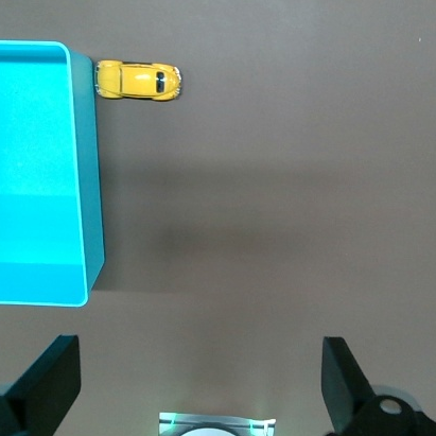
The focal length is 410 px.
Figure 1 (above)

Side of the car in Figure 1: left.
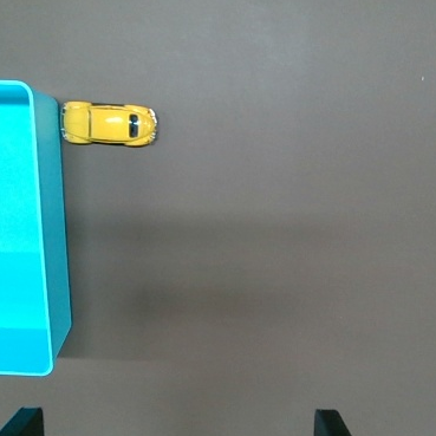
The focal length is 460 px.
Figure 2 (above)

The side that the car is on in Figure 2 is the left.
